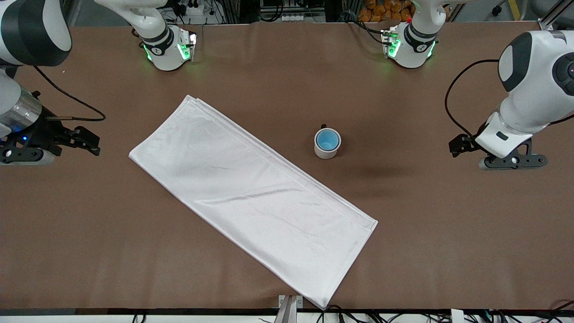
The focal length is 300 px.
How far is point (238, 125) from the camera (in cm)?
117.2
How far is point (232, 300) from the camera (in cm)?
96.0
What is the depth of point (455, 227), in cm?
102.5
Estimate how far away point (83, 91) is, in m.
1.260
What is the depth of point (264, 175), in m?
1.101
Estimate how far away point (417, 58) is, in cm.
121.1
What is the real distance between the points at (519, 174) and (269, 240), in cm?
94.5
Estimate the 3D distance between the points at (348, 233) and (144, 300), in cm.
71.1
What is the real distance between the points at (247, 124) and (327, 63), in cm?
43.7
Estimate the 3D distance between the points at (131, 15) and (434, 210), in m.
1.260
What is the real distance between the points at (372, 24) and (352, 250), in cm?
99.5
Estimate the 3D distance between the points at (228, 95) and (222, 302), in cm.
78.0
